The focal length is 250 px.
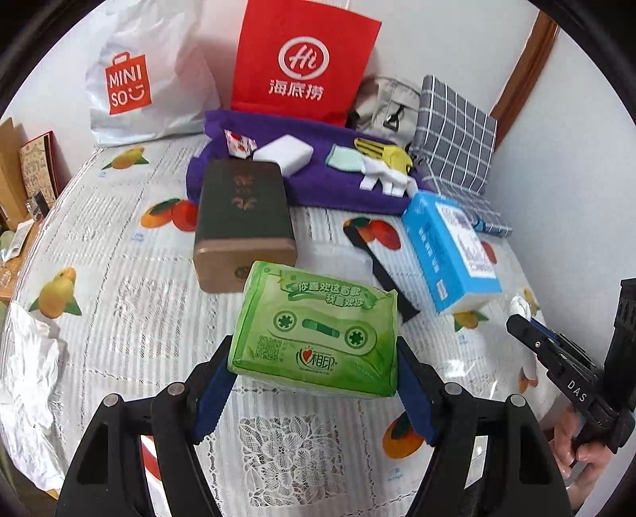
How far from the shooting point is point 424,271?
11.41 inches

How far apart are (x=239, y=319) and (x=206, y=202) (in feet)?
0.421

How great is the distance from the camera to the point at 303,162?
1.059 ft

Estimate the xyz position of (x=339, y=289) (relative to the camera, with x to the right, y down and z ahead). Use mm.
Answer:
(12, 6, 110)

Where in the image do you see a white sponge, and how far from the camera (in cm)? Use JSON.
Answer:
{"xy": [284, 152], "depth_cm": 29.9}

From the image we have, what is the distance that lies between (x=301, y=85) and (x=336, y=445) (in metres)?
0.505

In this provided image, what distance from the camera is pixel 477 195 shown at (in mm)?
483

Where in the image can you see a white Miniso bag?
(139, 79)

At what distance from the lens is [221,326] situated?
0.195 m

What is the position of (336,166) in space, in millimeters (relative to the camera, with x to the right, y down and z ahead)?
(35, -174, 358)

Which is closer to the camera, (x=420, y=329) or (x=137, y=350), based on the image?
(x=137, y=350)

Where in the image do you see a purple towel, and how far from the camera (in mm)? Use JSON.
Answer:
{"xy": [318, 186], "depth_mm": 277}

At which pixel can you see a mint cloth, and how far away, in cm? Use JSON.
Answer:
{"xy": [344, 157], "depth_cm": 37.1}

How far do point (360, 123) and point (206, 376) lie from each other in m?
0.536

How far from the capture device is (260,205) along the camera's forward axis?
195mm

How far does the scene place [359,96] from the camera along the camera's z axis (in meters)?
0.410

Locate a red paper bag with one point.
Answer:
(302, 64)

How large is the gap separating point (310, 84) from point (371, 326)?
1.412 feet

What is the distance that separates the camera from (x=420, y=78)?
0.349m

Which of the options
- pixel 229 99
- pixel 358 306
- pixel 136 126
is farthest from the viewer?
pixel 229 99

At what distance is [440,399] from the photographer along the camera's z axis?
0.222ft

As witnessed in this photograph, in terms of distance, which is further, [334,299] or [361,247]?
[361,247]

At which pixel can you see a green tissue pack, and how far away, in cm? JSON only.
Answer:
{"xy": [318, 329], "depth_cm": 10.1}
